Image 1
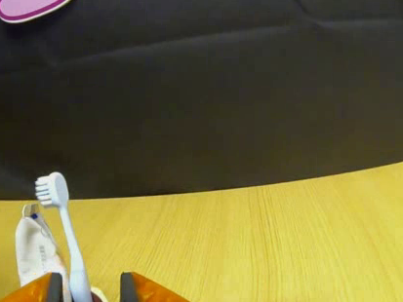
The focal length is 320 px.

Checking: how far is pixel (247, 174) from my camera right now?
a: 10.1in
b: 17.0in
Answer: b
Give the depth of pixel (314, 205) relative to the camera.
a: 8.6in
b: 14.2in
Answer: b
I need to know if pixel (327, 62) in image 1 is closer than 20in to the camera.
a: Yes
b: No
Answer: a
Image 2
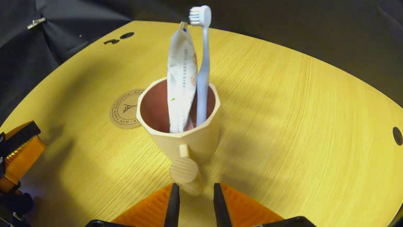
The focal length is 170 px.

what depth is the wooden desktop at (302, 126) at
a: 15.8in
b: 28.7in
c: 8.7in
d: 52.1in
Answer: c
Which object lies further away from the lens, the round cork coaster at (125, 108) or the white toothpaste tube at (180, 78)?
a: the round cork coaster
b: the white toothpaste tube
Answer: a
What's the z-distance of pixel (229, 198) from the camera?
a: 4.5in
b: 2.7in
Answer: a
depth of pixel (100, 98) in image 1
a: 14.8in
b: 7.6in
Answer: a
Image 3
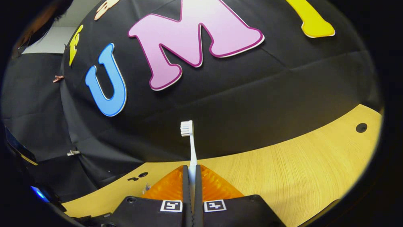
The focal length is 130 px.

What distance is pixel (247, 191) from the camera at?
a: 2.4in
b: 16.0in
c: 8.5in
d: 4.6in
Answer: c
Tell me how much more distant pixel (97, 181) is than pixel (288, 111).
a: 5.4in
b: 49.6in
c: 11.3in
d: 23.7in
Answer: c
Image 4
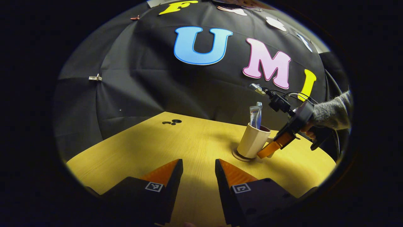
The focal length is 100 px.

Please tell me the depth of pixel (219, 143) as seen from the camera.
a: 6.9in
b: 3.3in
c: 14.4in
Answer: c
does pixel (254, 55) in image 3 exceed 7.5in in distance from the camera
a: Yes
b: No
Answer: a
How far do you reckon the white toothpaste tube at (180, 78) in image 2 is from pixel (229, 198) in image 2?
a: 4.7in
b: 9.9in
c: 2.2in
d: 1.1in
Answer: a
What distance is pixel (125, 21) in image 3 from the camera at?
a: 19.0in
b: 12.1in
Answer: b
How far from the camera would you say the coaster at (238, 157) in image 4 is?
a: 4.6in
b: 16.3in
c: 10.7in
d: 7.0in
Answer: c
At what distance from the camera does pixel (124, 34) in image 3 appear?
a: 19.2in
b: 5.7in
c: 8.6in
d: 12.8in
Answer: d
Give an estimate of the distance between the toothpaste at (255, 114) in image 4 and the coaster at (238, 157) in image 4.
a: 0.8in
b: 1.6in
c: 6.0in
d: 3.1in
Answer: c
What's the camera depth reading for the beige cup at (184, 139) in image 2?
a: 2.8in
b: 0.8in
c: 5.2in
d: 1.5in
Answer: c
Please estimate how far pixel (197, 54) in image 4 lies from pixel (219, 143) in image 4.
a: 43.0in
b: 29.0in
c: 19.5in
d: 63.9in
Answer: c
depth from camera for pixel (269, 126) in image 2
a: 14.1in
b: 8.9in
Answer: b
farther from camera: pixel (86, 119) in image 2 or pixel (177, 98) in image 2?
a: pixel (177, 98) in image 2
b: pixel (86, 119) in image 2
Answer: b
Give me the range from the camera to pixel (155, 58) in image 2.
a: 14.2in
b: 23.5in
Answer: a
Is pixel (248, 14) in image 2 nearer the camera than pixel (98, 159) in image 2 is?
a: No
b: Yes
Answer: a
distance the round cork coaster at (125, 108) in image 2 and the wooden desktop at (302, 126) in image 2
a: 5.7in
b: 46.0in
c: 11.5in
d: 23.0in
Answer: c
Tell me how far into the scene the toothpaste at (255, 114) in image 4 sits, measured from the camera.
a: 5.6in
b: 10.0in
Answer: b
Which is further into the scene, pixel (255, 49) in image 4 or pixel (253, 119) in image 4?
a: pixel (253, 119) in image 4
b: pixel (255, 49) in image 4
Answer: b
